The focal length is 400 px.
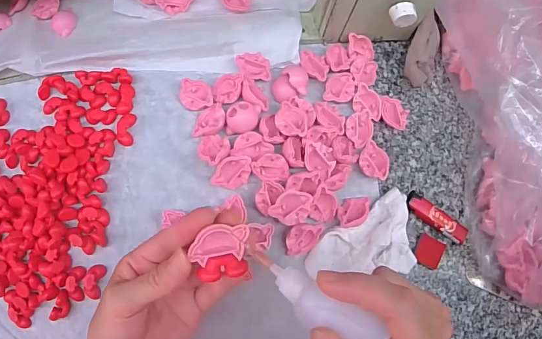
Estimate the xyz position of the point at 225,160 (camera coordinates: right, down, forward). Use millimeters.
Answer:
(-40, -8, 347)

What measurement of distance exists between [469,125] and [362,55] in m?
0.144

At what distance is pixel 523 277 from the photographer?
1.179ft

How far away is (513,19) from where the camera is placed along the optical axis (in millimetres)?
272

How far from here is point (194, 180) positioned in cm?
35.2

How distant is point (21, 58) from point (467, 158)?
47.1 cm

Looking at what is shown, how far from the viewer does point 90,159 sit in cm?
33.6

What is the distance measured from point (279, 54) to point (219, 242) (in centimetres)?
21.9

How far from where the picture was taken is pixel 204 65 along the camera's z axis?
1.236 ft

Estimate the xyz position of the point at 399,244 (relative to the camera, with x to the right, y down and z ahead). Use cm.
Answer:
(11.9, 6.8, 35.3)

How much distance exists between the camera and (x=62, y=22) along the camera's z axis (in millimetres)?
351

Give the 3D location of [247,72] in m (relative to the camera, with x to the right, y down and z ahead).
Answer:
(-0.022, -0.093, 0.377)

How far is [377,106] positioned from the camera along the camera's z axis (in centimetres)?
38.2

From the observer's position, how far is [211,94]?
0.364 m

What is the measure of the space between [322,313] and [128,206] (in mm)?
220

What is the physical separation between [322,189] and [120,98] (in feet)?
0.674

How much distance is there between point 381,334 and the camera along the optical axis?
0.179m
